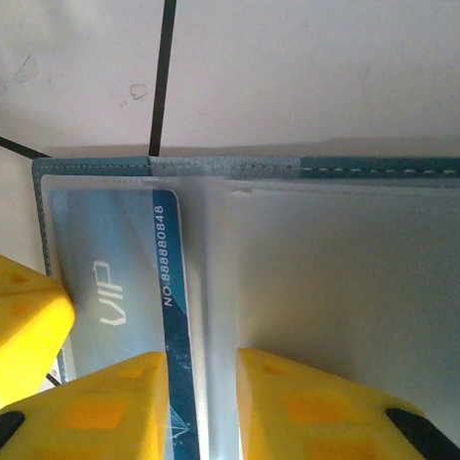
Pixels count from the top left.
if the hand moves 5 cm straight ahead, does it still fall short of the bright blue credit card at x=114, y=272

No

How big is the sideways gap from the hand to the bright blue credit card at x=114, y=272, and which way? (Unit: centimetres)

Left by 2.5 cm

